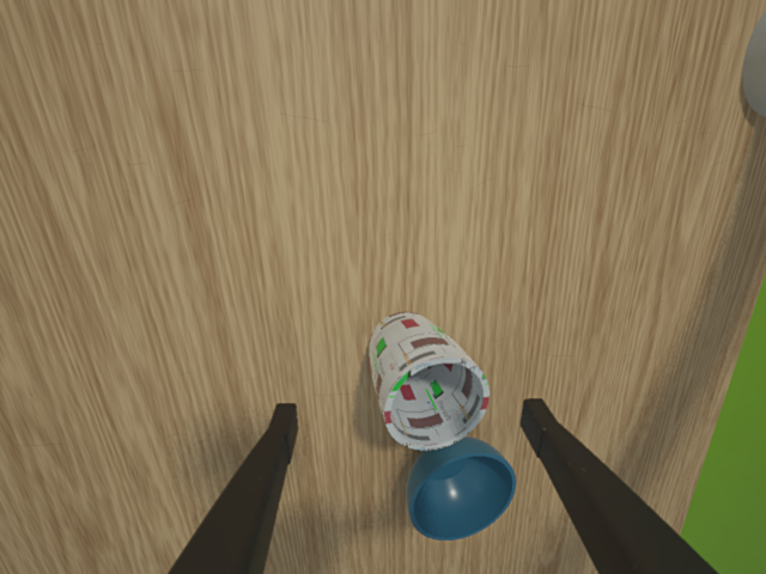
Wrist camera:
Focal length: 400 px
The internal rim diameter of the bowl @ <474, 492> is 85 mm.
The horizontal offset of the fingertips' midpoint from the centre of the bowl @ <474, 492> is 167 mm.
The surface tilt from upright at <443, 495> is 43°.
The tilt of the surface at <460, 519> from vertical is 12°.
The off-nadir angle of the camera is 25°.
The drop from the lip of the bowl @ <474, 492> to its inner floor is 40 mm.
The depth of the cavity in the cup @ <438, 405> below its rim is 74 mm.
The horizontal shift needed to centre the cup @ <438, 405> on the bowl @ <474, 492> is 130 mm.
